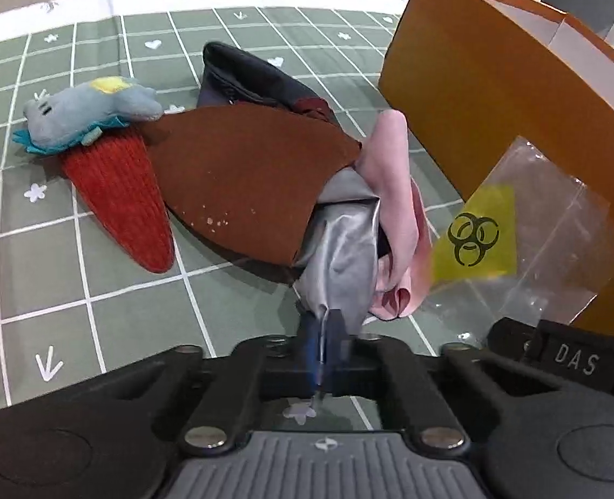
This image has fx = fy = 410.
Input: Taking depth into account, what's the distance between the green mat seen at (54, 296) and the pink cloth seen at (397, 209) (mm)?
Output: ~161 millimeters
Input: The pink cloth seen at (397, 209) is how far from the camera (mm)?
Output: ~166 millimeters
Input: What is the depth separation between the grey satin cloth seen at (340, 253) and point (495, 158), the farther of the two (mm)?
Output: ~59 millimeters
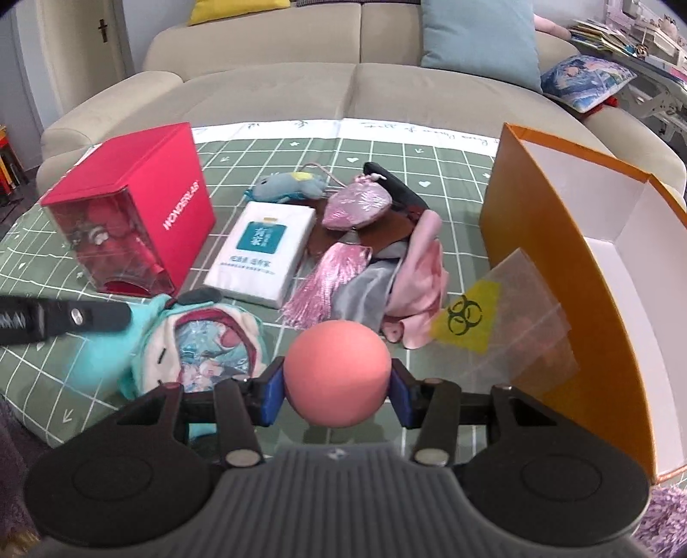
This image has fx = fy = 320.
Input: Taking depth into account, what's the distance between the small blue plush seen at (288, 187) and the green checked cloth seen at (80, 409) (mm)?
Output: ~289 millimeters
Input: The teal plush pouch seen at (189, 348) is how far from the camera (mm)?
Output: ~188 millimeters
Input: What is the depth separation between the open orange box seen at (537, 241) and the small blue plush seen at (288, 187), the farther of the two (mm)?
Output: ~125 millimeters
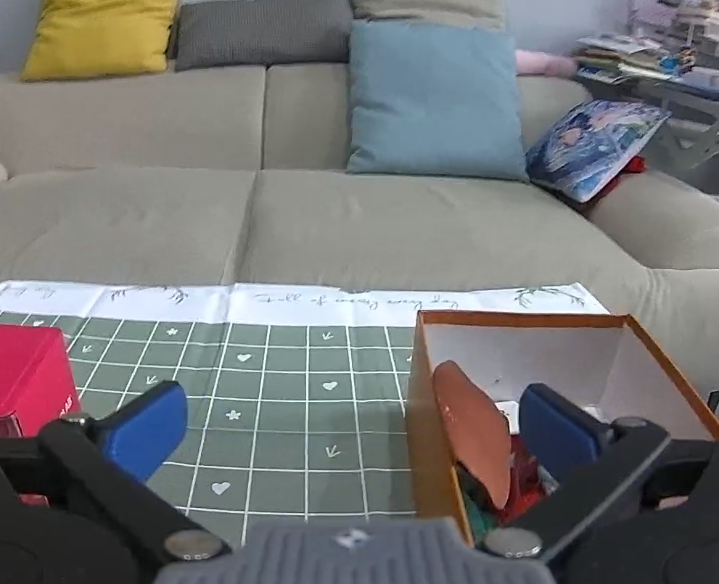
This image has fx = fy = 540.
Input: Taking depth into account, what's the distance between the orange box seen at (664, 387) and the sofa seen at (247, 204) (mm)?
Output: ~849 millimeters
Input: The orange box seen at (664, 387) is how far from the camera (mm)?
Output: ~394 millimeters
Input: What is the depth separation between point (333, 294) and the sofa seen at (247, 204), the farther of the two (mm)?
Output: ~320 millimeters
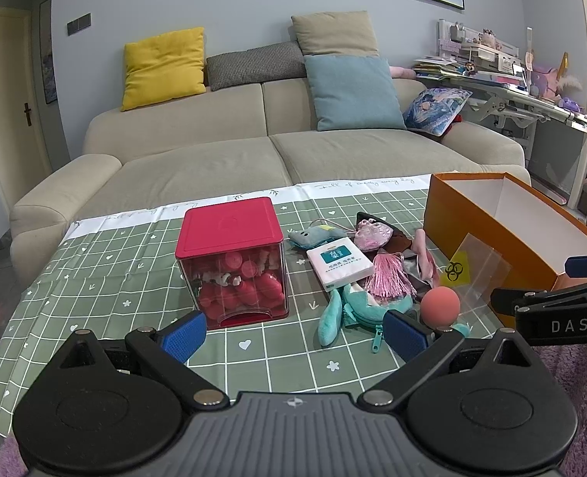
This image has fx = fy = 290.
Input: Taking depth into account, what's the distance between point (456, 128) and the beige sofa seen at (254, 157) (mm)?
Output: ~943 millimeters
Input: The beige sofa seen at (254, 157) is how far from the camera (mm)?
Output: ~969 millimeters
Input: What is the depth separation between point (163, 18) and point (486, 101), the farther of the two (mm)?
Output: ~191 millimeters
